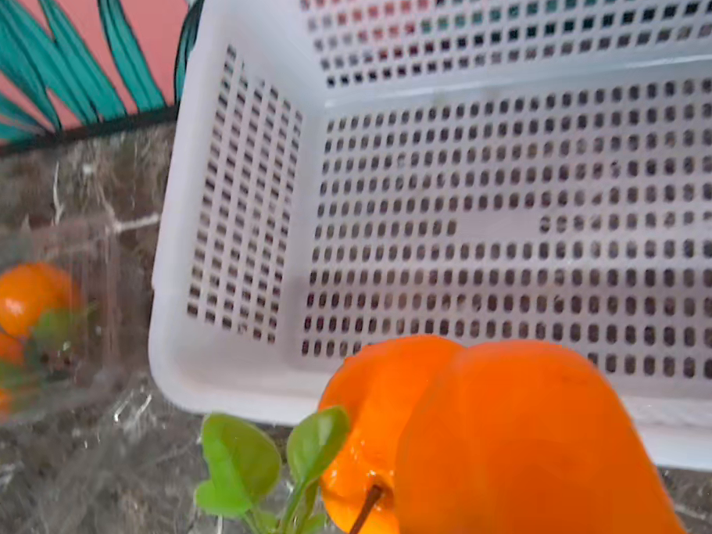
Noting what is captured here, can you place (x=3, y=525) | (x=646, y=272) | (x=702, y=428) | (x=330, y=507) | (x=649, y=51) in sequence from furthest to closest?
1. (x=3, y=525)
2. (x=649, y=51)
3. (x=646, y=272)
4. (x=702, y=428)
5. (x=330, y=507)

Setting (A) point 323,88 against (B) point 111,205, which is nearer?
(A) point 323,88

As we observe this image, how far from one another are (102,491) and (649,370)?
386 millimetres

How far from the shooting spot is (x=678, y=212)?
0.32 m

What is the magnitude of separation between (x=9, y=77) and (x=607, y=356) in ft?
1.74

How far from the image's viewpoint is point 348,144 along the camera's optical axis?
0.40 m

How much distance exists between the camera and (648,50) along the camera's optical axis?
0.35 meters

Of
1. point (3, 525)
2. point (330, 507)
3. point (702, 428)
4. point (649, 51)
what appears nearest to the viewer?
point (330, 507)

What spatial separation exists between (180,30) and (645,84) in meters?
0.34

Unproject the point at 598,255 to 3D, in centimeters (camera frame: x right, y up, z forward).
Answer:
(14.6, 0.4, 33.0)

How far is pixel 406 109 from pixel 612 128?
134 mm

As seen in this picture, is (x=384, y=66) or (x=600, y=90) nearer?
(x=600, y=90)

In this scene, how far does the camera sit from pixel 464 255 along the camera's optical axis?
35.7 cm

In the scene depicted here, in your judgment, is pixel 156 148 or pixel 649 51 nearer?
pixel 649 51

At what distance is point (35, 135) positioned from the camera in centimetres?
55.0

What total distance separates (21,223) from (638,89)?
1.676 ft

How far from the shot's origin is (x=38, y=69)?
474 millimetres

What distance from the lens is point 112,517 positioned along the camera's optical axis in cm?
36.9

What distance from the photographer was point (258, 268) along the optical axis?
1.149 ft

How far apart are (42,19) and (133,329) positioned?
23.5 centimetres

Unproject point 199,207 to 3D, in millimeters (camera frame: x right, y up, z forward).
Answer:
(-93, 30, 312)

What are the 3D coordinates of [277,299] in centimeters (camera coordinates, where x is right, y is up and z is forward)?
(-5.5, -2.4, 36.2)

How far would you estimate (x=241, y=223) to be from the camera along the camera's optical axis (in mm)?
345
